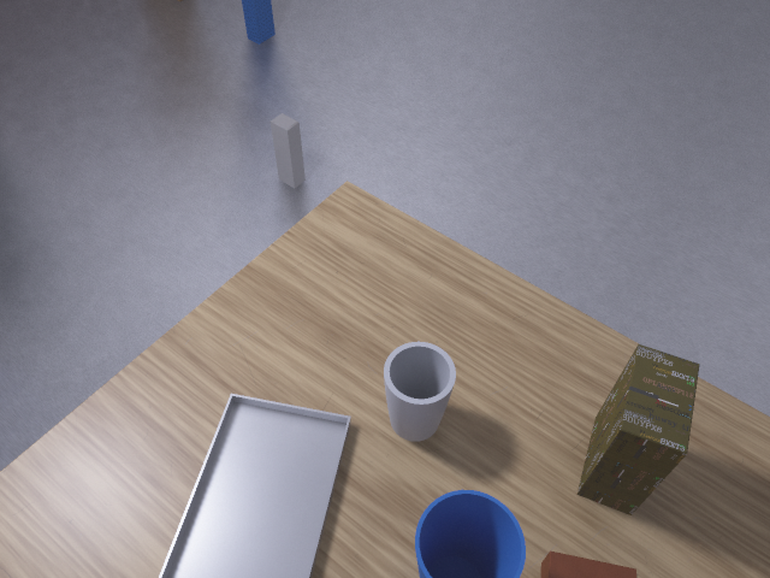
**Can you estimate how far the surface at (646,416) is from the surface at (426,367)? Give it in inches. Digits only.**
7.6

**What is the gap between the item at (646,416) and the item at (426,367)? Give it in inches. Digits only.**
5.1

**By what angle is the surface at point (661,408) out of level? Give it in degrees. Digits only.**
0

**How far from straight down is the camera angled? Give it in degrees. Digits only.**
38

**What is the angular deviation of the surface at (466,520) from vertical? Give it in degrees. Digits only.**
6

